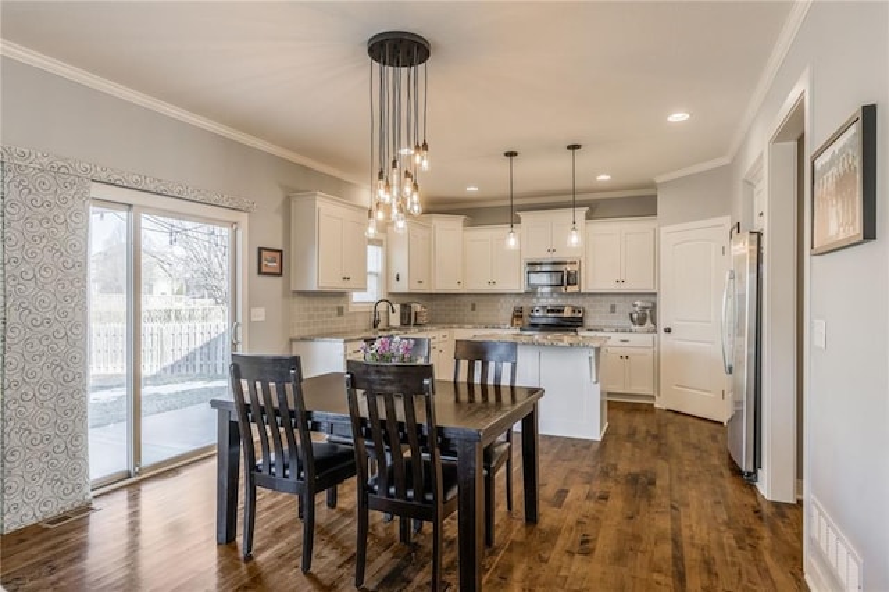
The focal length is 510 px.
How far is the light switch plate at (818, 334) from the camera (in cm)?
219.1
